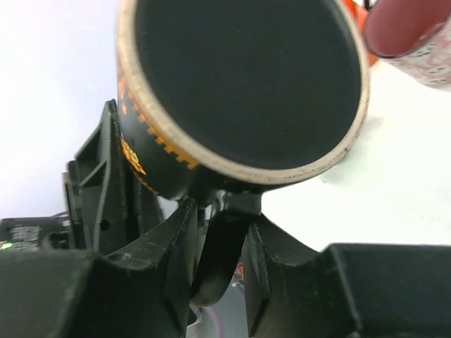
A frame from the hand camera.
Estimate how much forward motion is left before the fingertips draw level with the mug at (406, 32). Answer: 0.264 metres.
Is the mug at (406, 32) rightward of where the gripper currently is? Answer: Yes.
